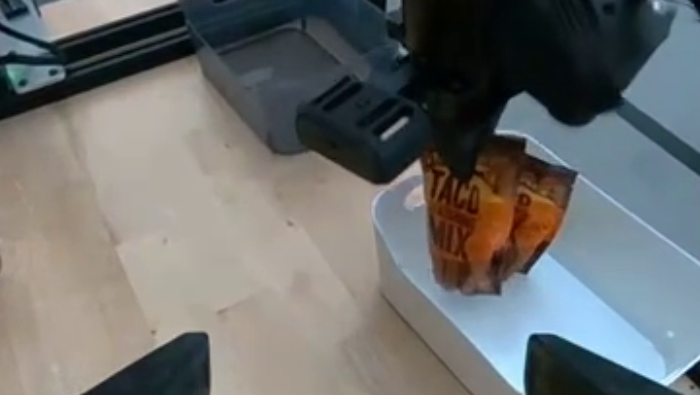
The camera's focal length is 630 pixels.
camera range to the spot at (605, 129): 186.9 cm.
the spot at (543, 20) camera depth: 26.1 cm.
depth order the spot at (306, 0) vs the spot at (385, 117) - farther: The spot at (306, 0).
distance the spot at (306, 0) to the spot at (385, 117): 44.8 cm.
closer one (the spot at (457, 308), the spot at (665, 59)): The spot at (457, 308).
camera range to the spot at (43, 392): 40.2 cm.
